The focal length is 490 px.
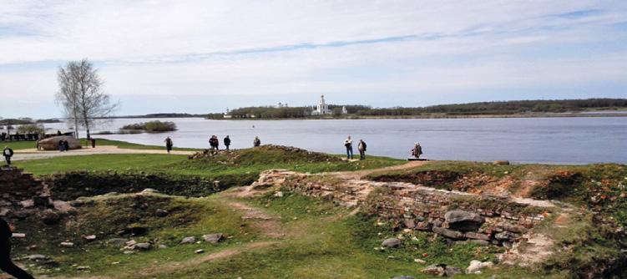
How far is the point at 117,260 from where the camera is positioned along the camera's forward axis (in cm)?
1045

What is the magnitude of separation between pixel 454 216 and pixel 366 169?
291 inches

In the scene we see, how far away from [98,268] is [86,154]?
26779 mm

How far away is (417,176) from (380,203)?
366cm

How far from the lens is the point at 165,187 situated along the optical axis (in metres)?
19.6

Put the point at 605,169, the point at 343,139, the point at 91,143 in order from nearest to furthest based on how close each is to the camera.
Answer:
the point at 605,169 < the point at 91,143 < the point at 343,139

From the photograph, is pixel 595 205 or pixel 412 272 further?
pixel 595 205

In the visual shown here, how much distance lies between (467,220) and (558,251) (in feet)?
7.70

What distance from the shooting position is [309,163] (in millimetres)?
22812

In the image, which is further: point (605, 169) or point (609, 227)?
point (605, 169)

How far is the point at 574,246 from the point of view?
31.2 ft

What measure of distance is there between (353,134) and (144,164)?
169ft

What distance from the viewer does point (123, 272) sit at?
31.3 feet

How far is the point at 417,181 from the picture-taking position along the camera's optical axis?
1634 cm

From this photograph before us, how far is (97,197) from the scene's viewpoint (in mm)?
14609

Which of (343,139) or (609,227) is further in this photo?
(343,139)

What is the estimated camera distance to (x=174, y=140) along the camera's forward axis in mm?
68250

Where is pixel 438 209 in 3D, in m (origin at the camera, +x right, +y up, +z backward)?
(3.10, -1.73, -12.25)

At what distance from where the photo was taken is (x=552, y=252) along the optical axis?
9.38m

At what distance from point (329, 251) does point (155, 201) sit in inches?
248

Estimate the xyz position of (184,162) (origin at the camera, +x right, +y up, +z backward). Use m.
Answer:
(-6.61, -1.17, -25.27)

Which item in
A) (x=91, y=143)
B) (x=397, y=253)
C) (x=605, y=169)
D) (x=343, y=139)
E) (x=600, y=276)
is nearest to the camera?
(x=600, y=276)

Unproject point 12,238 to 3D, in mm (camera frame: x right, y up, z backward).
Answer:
(-6849, -2248, -11234)
